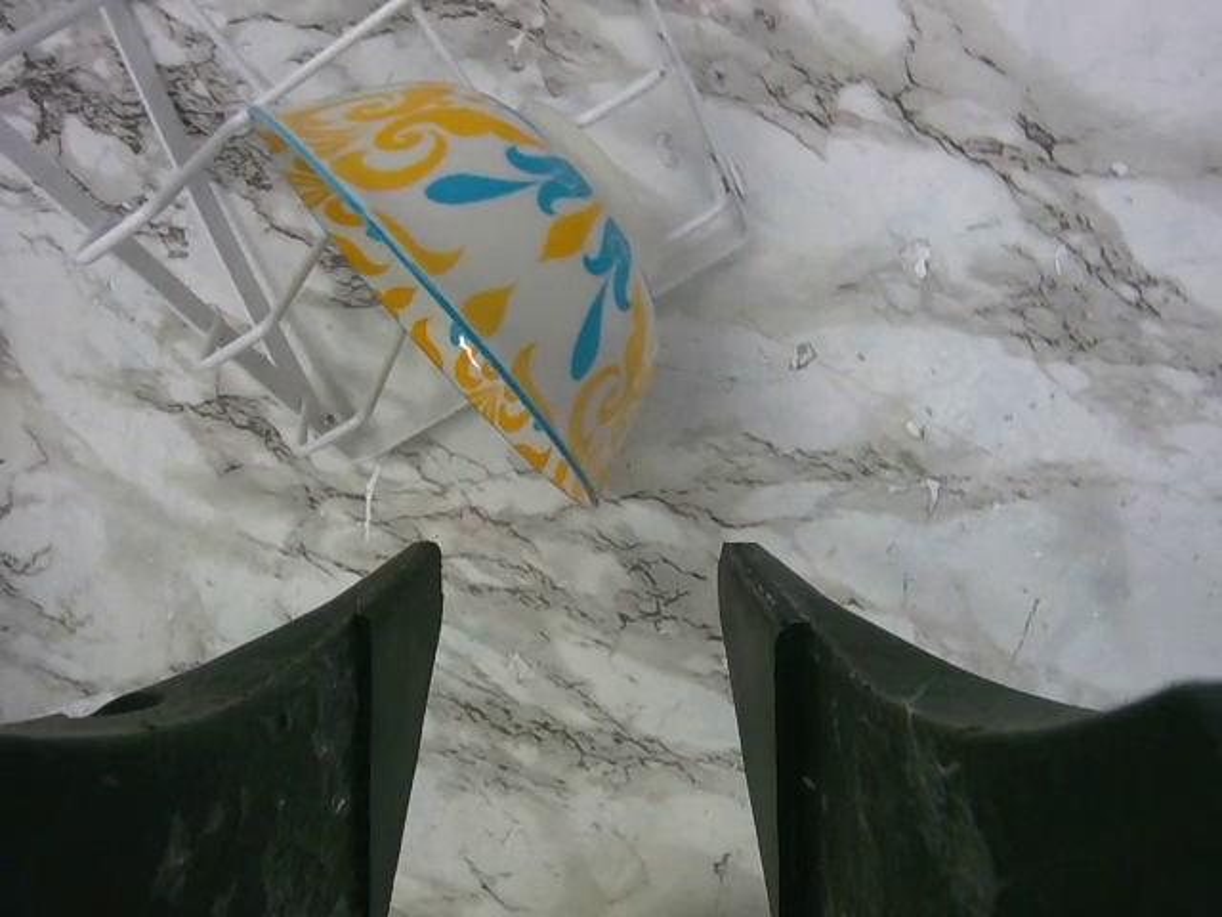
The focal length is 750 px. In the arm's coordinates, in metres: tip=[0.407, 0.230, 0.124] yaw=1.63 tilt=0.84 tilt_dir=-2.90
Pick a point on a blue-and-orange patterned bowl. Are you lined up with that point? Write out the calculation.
Blue-and-orange patterned bowl: pixel (489, 239)
Where the gripper would land if lowered straight down: (651, 496)
Gap right in the image ≈ -0.014 m
Gap up in the image ≈ 0.060 m
Image right, in the arm's axes = (cos(yaw), sin(yaw)) = (cos(1.63), sin(1.63)) = (-0.059, 0.998)
Image up, in the arm's axes = (-sin(yaw), cos(yaw)) = (-0.998, -0.059)
Move = gap right × image right + gap up × image up = -0.014 × (-0.059, 0.998) + 0.060 × (-0.998, -0.059) = (-0.059, -0.018) m
New position = tip + move = (0.407, 0.230) + (-0.059, -0.018) = (0.348, 0.212) m
Distance to move = √((-0.059)² + (-0.018)²) = 0.062 m
Lined up (within 0.02 m)? 0.062 ≥ 0.02, so no
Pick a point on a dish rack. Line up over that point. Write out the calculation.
Dish rack: pixel (363, 396)
Where the gripper would land if lowered straight down: (651, 496)
Gap right in the image ≈ -0.103 m
Gap up in the image ≈ 0.034 m
Image right, in the arm's axes = (cos(yaw), sin(yaw)) = (cos(1.63), sin(1.63)) = (-0.059, 0.998)
Image up, in the arm's axes = (-sin(yaw), cos(yaw)) = (-0.998, -0.059)
Move = gap right × image right + gap up × image up = -0.103 × (-0.059, 0.998) + 0.034 × (-0.998, -0.059) = (-0.028, -0.105) m
New position = tip + move = (0.407, 0.230) + (-0.028, -0.105) = (0.379, 0.125) m
Distance to move = √((-0.028)² + (-0.105)²) = 0.109 m
Lined up before the move (within 0.02 m)? 0.109 ≥ 0.02, so no
